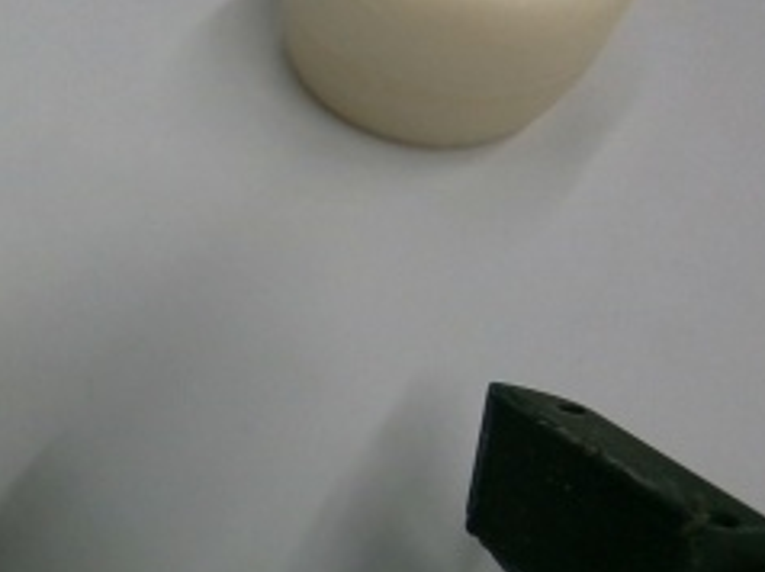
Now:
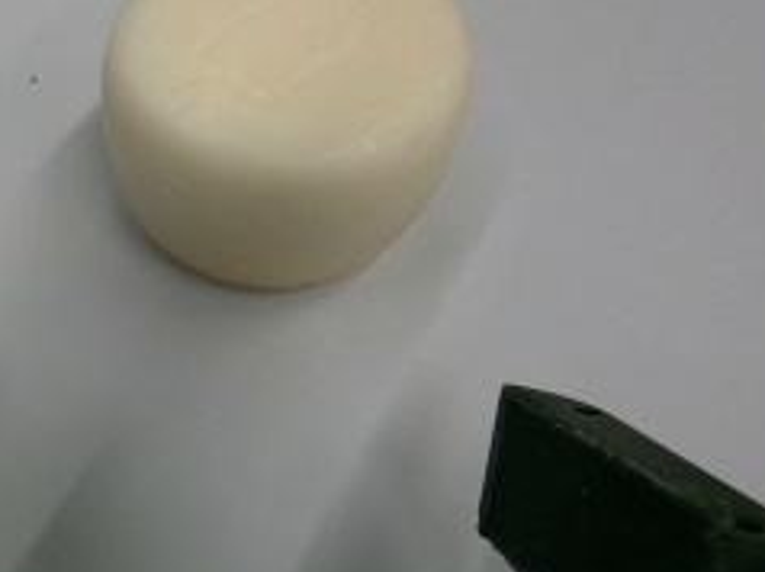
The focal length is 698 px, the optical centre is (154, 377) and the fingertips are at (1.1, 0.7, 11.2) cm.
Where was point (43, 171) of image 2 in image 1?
[212, 19]
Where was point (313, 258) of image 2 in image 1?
[466, 106]
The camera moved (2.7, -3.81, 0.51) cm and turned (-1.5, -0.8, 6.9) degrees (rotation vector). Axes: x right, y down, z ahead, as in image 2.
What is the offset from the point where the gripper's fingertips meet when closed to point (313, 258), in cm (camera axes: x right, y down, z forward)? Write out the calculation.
Match in image 1: (466, 106)
Lens distortion: small
Without the rotation = (466, 106) rotated by (1.5, 0.8, -6.9) degrees = (445, 46)
Parallax in y = 46 - 258 = -212 px
Pixels from centre = 46 - 377 = -331 px
Depth = (focal length · move down - pixels from centre · move ahead) / parallax = (698 · (-3.81) - (-331) · 0.51) / (-212) = (-2659.38 - (-168.81)) / (-212) = -2490.57 / (-212) = 11.7 cm
Right of the camera = (x - centre x) · depth / focal length = (313 - 154) · 11.7 / 698 = 2.7 cm
Down from the camera = (y - centre y) · depth / focal length = (258 - 377) · 11.7 / 698 = -2.0 cm
Offset = (right, down, depth) - fingertips = (2.7, -2.0, 11.7) - (1.1, 0.7, 11.2) = (1.6, -2.7, 0.5) cm
If I closed now, would that point be between the fingertips? no
